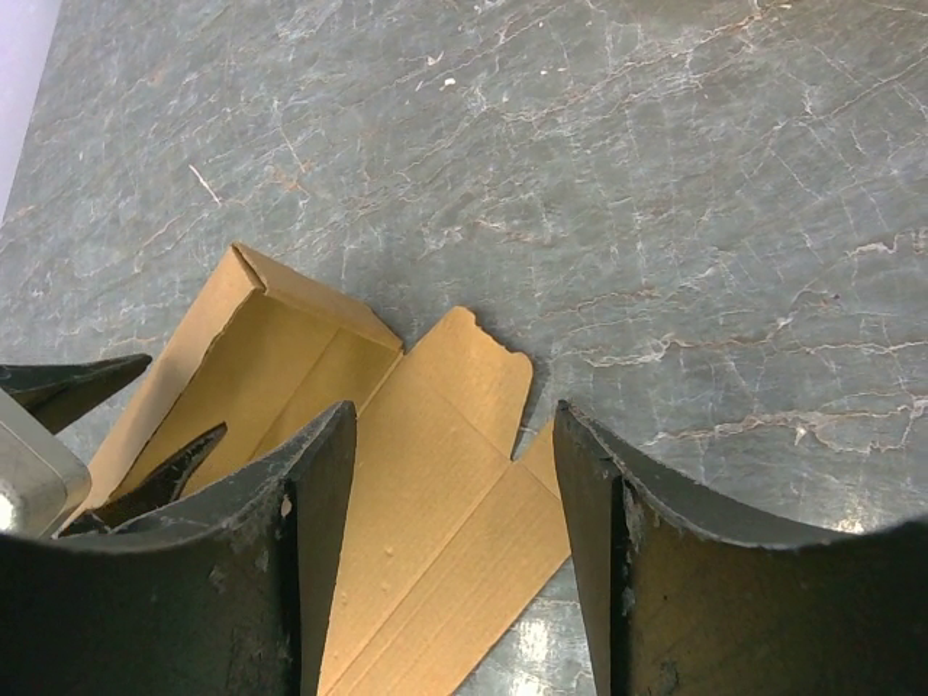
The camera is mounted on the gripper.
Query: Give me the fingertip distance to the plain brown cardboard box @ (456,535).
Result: Approx. 15.7cm
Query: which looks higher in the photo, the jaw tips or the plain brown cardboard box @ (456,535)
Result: The jaw tips
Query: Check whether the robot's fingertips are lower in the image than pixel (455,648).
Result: No
